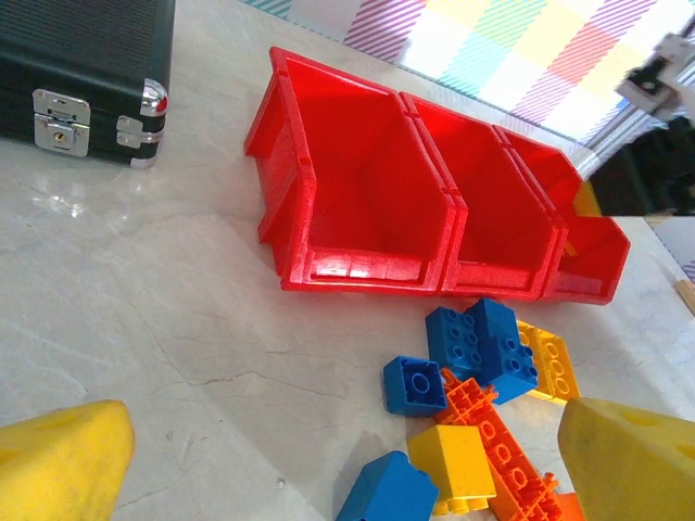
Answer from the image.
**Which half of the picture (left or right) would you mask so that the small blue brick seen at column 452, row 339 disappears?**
right

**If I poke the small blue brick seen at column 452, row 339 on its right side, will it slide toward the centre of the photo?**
yes

